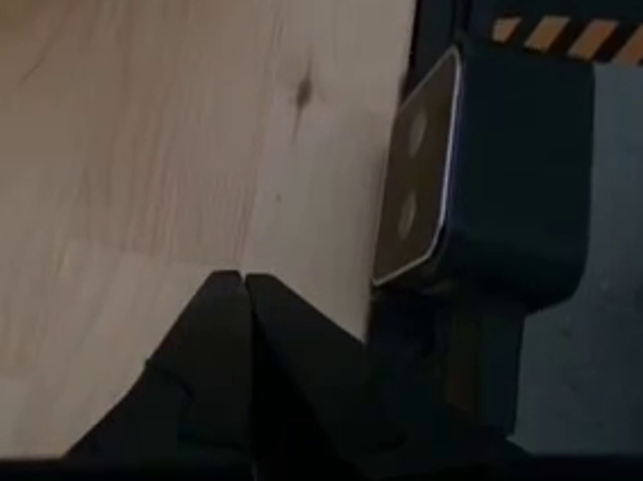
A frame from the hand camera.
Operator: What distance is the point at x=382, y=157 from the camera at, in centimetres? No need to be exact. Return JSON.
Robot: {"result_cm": 19}
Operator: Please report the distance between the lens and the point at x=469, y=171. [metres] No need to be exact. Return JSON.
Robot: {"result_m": 0.13}
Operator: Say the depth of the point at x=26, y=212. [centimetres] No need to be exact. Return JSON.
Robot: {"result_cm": 17}
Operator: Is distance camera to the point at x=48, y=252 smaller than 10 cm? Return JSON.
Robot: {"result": false}
